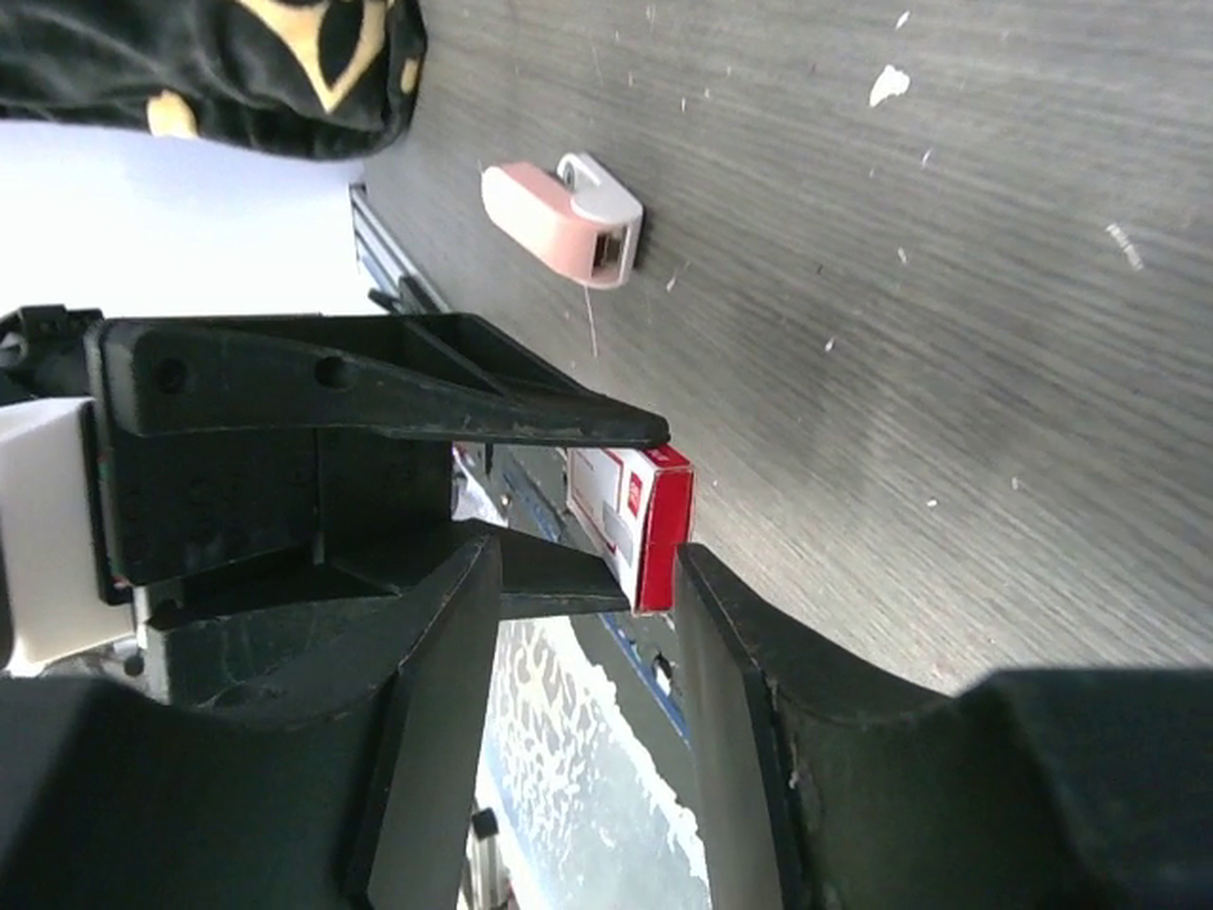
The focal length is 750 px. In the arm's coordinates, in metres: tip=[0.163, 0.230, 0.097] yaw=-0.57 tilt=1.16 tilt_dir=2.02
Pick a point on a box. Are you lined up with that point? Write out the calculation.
Box: pixel (630, 497)
Where the gripper would land if it went straight down: (901, 476)
Offset right in the image ~ -0.028 m
Offset up in the image ~ -0.004 m
Image right, in the arm's axes = (cos(yaw), sin(yaw)) = (cos(-0.57), sin(-0.57)) = (0.842, -0.540)
Image up, in the arm's axes = (-sin(yaw), cos(yaw)) = (0.540, 0.842)
Move = offset right * image right + offset up * image up = -0.028 * (0.842, -0.540) + (-0.004) * (0.540, 0.842) = (-0.026, 0.012) m
Goal = tip + move = (0.163, 0.230) + (-0.026, 0.012) = (0.137, 0.242) m
Distance to move = sqrt((-0.026)**2 + 0.012**2) = 0.029 m
Lined up (within 0.02 m)? 0.029 >= 0.02, so no
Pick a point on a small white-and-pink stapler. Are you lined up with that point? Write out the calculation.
Small white-and-pink stapler: pixel (575, 218)
Where the gripper would land if it went straight down: (901, 476)
Offset right in the image ~ -0.124 m
Offset up in the image ~ 0.057 m
Image right, in the arm's axes = (cos(yaw), sin(yaw)) = (cos(-0.57), sin(-0.57)) = (0.842, -0.540)
Image up, in the arm's axes = (-sin(yaw), cos(yaw)) = (0.540, 0.842)
Move = offset right * image right + offset up * image up = -0.124 * (0.842, -0.540) + 0.057 * (0.540, 0.842) = (-0.074, 0.115) m
Goal = tip + move = (0.163, 0.230) + (-0.074, 0.115) = (0.089, 0.345) m
Distance to move = sqrt((-0.074)**2 + 0.115**2) = 0.137 m
Lined up (within 0.02 m)? 0.137 >= 0.02, so no
